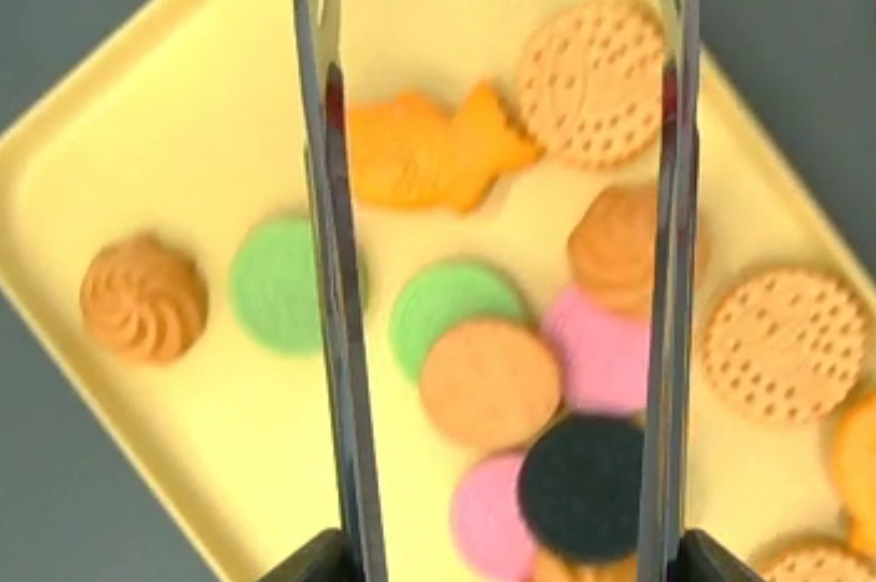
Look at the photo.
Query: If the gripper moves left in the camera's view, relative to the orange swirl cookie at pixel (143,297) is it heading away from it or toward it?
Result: Toward it.
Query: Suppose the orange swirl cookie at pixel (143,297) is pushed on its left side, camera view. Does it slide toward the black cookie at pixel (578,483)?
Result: Yes.
